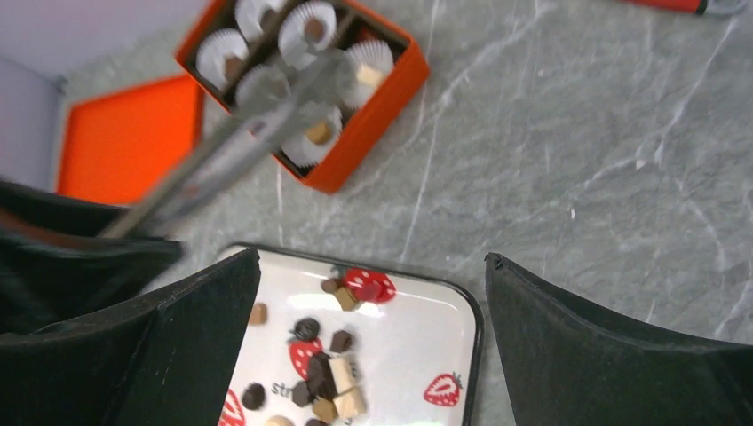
In which direction, left or right, would the chocolate at column 252, row 399 travel across the frame if it were brought toward the middle?
[A] right
[B] left
[A]
Suppose two copies of the chocolate at column 252, row 399 slid sideways at the same speed in opposite directions. Which way, right or left, is the one that exits the photo last going?
[A] left
[B] right
[B]
